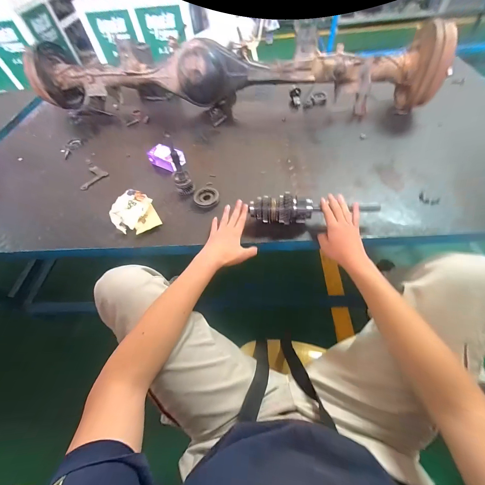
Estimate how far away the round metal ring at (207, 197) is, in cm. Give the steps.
Endpoints: (193, 197), (219, 197)
True size: about 7.5 cm
Size in the image = 219 - 193 = 26 px
Focal length: about 230 px
Depth = focal length * true size / size in the image = 230 * 7.5 / 26 = 66.3 cm
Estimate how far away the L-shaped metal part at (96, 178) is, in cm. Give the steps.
Endpoints: (80, 189), (107, 172)
True size: about 10.5 cm
Size in the image = sqrt((107 - 80)^2 + (189 - 172)^2) = 32 px
Depth = focal length * true size / size in the image = 230 * 10.5 / 32 = 75.5 cm
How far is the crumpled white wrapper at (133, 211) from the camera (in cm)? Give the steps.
Endpoints: (141, 192), (116, 227)
True size: about 11.7 cm
Size in the image = sqrt((141 - 116)^2 + (227 - 192)^2) = 43 px
Depth = focal length * true size / size in the image = 230 * 11.7 / 43 = 62.6 cm
